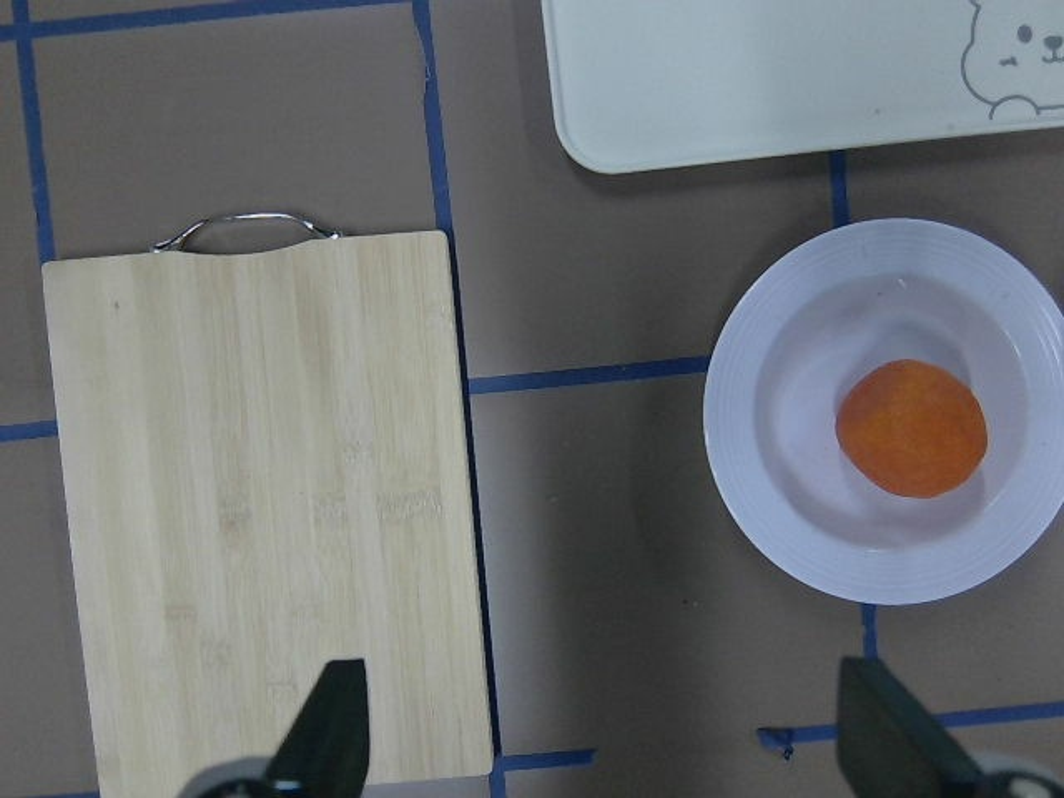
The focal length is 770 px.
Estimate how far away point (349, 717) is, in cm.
13.3
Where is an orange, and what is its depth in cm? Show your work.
Position in the image: (910, 424)
Edges: (863, 378), (964, 479)
Span in pixels = sqrt((964 - 863)**2 + (479 - 378)**2) = 143 px
True span ~ 7.4 cm
Distance from the camera = focal length * true span / span in pixels = 770 * 7.4 / 143 = 39.8 cm
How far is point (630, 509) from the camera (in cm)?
47.5
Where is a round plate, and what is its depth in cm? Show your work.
Position in the image: (870, 295)
Edges: (883, 220), (883, 602)
Span in pixels = 602 - 220 = 382 px
True span ~ 22.0 cm
Distance from the camera = focal length * true span / span in pixels = 770 * 22.0 / 382 = 44.3 cm
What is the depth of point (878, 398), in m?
0.42
